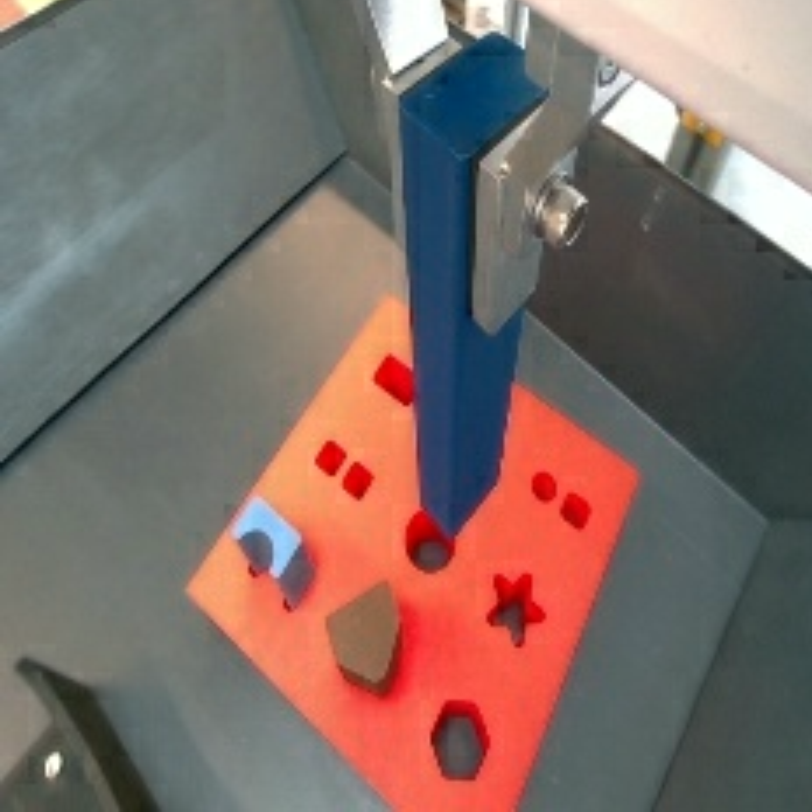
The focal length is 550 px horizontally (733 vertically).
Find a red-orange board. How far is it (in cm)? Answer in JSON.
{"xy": [554, 519], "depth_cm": 38.7}
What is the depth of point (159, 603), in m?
0.41
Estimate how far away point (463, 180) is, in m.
0.12
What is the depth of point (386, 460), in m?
0.41
